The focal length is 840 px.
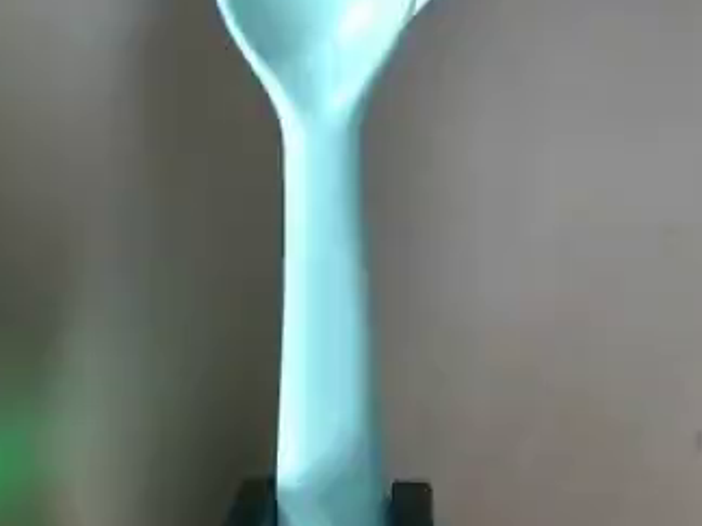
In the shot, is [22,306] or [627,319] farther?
[22,306]

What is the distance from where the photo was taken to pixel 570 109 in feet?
1.182

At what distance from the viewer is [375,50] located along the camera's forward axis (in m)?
0.140

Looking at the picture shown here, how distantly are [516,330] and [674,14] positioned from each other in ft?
0.534

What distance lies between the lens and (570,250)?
383mm

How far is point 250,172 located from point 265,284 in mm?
63

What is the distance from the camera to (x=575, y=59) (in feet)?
1.155

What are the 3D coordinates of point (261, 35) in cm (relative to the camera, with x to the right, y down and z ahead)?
(-1.5, -3.8, 14.1)

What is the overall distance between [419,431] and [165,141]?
20.7cm

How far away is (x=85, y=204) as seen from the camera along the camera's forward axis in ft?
1.616

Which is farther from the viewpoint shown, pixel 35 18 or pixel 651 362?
pixel 35 18

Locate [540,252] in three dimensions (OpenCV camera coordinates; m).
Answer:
(0.089, -0.005, 0.389)

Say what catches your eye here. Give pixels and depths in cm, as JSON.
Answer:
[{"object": "pale spoon", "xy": [313, 182], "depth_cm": 14.0}]

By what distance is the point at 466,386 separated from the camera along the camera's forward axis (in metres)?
0.430

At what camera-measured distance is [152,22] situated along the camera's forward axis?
431mm

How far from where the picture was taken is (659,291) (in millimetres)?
372

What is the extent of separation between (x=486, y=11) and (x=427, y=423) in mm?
214
